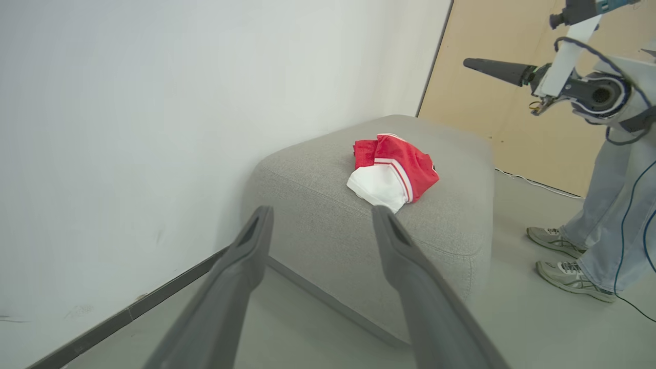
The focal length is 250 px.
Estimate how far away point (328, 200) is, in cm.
50.3
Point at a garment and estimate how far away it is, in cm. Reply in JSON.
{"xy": [593, 229], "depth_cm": 88.6}
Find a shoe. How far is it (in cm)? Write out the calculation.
Location: (561, 273)
Edge pixels: (572, 292), (580, 268)
Size in the image = sqrt((580 - 572)**2 + (292 - 268)**2) = 25 px
Actual size ~ 8.5 cm
Depth = focal length * actual size / size in the image = 250 * 8.5 / 25 = 85.0 cm
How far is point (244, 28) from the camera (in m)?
0.498
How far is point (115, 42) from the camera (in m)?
0.341
